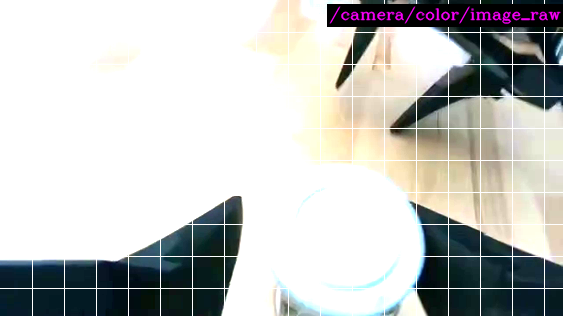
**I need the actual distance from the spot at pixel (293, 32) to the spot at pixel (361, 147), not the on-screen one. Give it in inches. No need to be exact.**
7 inches

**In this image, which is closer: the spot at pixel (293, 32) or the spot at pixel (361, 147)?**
The spot at pixel (361, 147)

